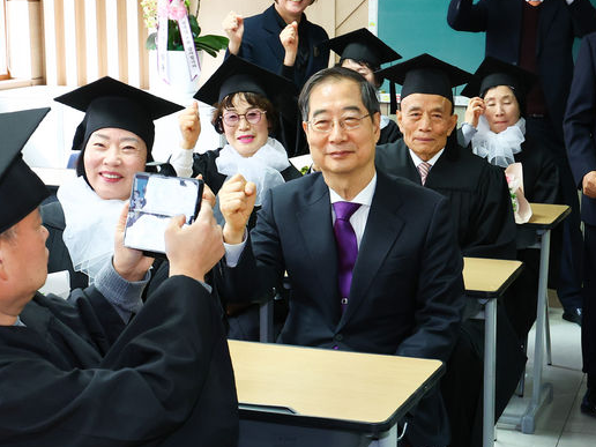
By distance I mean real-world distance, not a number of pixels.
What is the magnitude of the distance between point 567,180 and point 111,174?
3.68m

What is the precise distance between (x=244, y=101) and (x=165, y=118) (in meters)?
2.43

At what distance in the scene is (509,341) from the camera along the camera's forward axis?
392cm

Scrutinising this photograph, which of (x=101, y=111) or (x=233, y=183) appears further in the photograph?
(x=101, y=111)

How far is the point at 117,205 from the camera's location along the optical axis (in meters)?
3.30

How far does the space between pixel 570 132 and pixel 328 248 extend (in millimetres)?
1977

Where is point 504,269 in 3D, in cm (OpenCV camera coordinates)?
(79, 18, 381)

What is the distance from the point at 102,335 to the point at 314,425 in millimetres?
546

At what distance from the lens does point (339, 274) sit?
3.29 m

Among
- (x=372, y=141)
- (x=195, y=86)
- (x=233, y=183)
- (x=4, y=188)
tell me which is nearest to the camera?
(x=4, y=188)

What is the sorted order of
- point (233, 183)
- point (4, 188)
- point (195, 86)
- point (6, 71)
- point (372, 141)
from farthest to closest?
1. point (6, 71)
2. point (195, 86)
3. point (372, 141)
4. point (233, 183)
5. point (4, 188)

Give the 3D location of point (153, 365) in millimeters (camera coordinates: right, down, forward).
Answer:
(-258, 253, 1787)

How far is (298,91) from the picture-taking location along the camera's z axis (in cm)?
524

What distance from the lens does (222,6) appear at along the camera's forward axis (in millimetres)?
7273

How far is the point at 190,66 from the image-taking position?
569 centimetres

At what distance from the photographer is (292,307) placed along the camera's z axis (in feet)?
10.9

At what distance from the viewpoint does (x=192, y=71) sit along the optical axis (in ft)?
18.7

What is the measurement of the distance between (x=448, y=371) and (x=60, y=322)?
181 centimetres

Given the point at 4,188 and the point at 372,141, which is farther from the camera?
the point at 372,141

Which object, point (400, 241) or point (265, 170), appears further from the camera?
point (265, 170)

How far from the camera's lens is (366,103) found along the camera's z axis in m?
3.31

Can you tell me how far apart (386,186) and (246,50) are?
258cm

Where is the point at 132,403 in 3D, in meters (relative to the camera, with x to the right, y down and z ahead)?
(-0.29, 0.31, 1.73)
